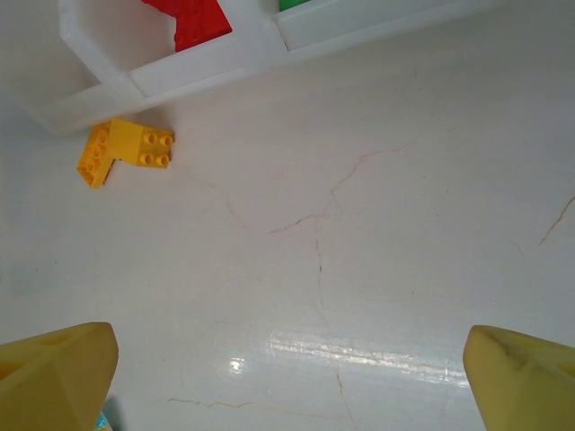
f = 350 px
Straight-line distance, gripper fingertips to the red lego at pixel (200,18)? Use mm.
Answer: Something like 227 millimeters.
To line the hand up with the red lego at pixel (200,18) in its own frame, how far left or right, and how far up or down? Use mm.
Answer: The gripper should go 61 millimeters left and 85 millimeters up.
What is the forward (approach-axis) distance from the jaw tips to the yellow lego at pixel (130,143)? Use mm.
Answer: 202 millimeters ahead.
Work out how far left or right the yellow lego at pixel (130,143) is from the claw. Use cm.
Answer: Approximately 13 centimeters left.
